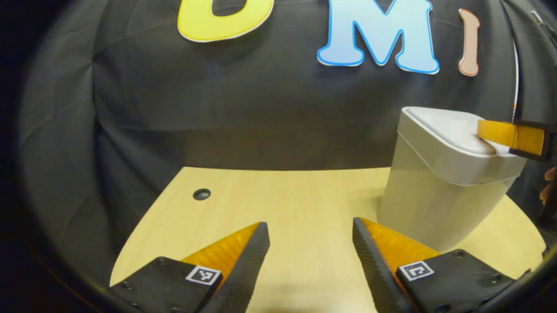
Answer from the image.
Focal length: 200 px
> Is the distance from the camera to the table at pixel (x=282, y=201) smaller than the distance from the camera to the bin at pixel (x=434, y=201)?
no
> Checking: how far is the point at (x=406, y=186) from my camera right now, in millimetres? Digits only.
278
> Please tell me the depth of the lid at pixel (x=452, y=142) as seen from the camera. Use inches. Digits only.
6.3
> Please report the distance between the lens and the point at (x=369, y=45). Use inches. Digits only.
15.7
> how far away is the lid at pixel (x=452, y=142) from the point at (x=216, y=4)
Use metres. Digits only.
0.626
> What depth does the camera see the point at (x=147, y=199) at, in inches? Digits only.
30.4
